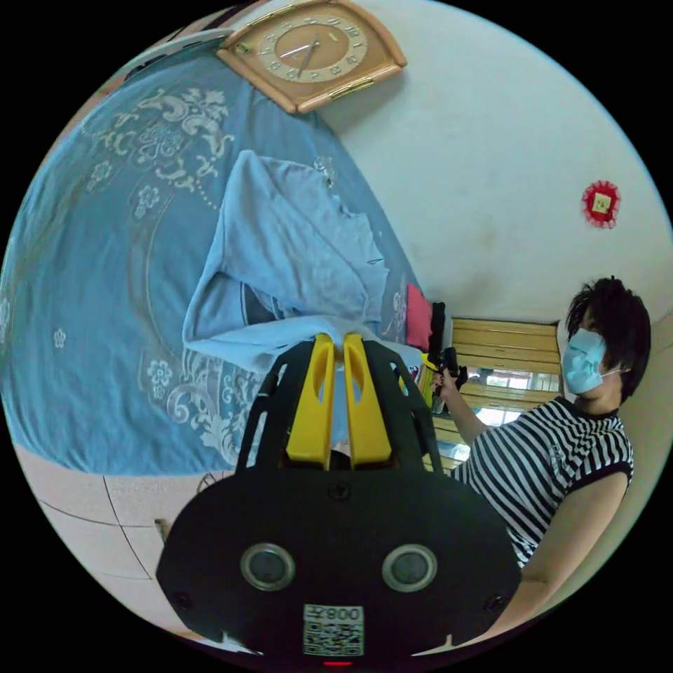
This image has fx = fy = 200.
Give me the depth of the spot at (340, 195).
0.681 m
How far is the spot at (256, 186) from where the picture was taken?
0.383 m
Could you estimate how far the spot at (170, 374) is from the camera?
0.298 m
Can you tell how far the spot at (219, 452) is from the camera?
0.379 m
